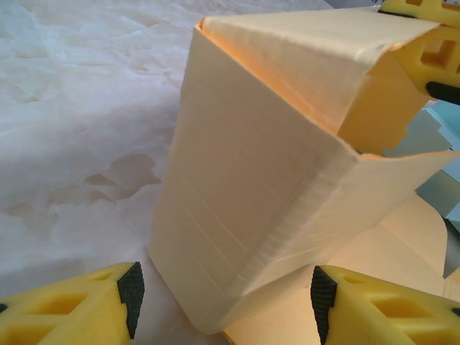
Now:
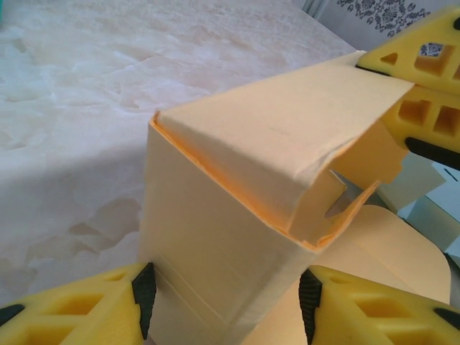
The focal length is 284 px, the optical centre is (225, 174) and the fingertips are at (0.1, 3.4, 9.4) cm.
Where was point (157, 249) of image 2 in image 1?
[187, 180]
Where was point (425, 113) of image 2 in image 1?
[449, 57]
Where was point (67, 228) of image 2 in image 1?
[84, 178]
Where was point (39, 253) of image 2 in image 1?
[58, 199]
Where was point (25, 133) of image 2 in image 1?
[38, 88]
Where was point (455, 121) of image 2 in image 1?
out of view
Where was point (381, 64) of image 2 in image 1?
[406, 6]
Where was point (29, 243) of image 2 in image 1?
[49, 189]
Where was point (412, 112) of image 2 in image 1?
[433, 60]
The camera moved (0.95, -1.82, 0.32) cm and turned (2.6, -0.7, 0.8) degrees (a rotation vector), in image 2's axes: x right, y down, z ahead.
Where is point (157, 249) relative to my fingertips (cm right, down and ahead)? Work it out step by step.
Match in image 1: (187, 180)
Lens distortion: small
Corrected for the turn = (187, 180) rotated by (-2.6, 0.7, -0.8) degrees = (191, 193)
Parallax in y = 193 - 249 = -56 px
Pixels from centre = 193 - 174 = 19 px
Depth = (focal length × move down - pixels from centre × move ahead) / parallax = (284 × (-1.82) - 19 × 0.32) / (-56) = (-516.88 - 6.08) / (-56) = -522.96 / (-56) = 9.3 cm
Right of the camera = (x - centre x) × depth / focal length = (157 - 225) × 9.3 / 284 = -2.2 cm
Down from the camera = (y - centre y) × depth / focal length = (249 - 174) × 9.3 / 284 = 2.5 cm
From the fingertips = (right, down, depth) - fingertips = (-2.2, 2.5, 9.3) - (0.1, 3.4, 9.4) = (-2.3, -0.9, -0.1) cm
Between the fingers? maybe
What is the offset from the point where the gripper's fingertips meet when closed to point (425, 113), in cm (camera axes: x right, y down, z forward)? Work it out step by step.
Match in image 1: (449, 57)
Lens distortion: small
Corrected for the turn = (449, 57) rotated by (-2.6, 0.7, -0.8) degrees = (449, 68)
Parallax in y = 68 - 113 = -45 px
Pixels from centre = 68 - 174 = -106 px
Depth = (focal length × move down - pixels from centre × move ahead) / parallax = (284 × (-1.82) - (-106) × 0.32) / (-45) = (-516.88 - (-33.92)) / (-45) = -482.96 / (-45) = 10.7 cm
Right of the camera ≈ 7.7 cm
Down from the camera ≈ -2.4 cm
From the fingertips = (right, down, depth) - fingertips = (7.7, -2.4, 10.7) - (0.1, 3.4, 9.4) = (7.6, -5.8, 1.3) cm
Between the fingers? no
